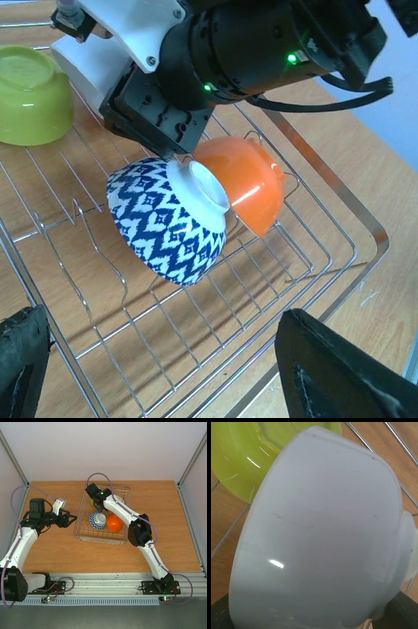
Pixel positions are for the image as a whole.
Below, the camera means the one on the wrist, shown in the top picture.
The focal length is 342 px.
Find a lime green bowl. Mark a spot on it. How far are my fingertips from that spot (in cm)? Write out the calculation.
Where the fingertips would meet: at (162, 327), depth: about 9.5 cm
Lime green bowl: at (17, 94), depth: about 31.3 cm
Ahead = object depth - fingertip depth = 31.3 - 9.5 = 21.8 cm
Right of the fingertips: about -13.2 cm
Down from the fingertips: about -13.7 cm
Total distance = sqrt(ahead^2 + right^2 + down^2) = sqrt(21.8^2 + (-13.2)^2 + (-13.7)^2) = 28.9 cm
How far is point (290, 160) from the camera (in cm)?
52.3
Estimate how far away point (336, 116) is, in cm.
65.3
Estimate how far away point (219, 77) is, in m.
0.186
